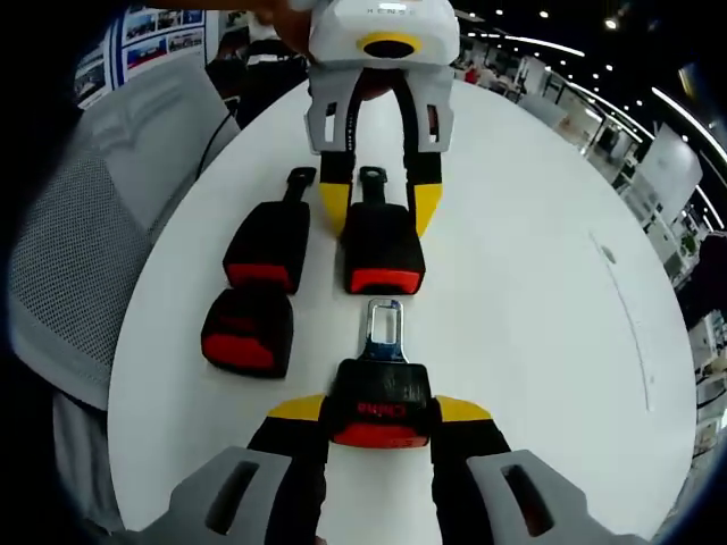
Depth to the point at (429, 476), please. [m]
About 0.108 metres.
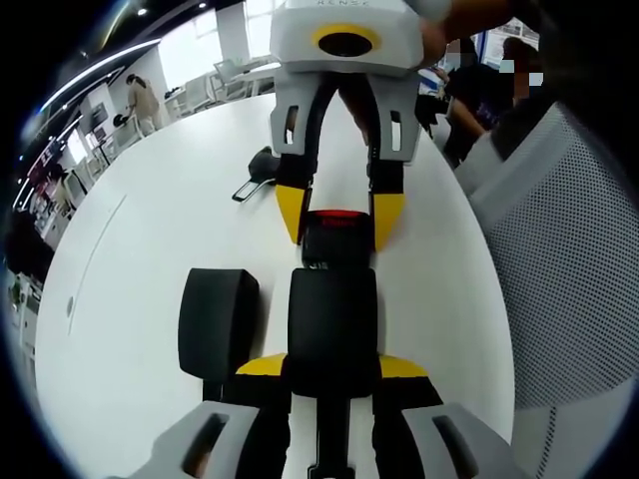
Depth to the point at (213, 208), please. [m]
About 0.204 metres.
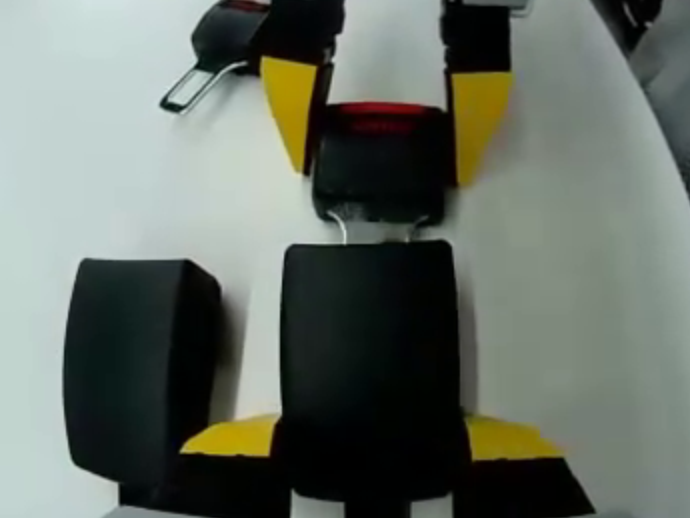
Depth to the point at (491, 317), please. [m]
About 0.144 metres.
